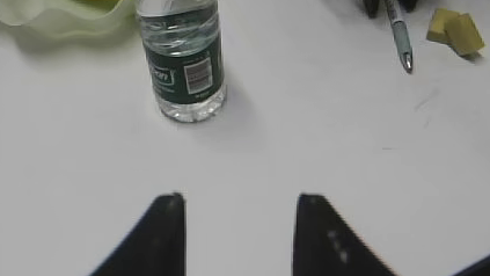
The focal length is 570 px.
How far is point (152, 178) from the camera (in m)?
0.42
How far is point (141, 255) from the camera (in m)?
0.09
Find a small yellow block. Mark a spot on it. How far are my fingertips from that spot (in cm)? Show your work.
Where the fingertips would meet: pixel (238, 250), depth ≈ 12.0 cm
Small yellow block: pixel (462, 34), depth ≈ 47.1 cm
Forward = object depth − fingertip depth = 47.1 − 12.0 = 35.1 cm
Right of the fingertips ≈ 19.3 cm
Down from the fingertips ≈ -7.5 cm
Distance = √(forward² + right² + down²) = √(35.1² + 19.3² + (-7.5)²) = 40.8 cm
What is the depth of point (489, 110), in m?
0.44
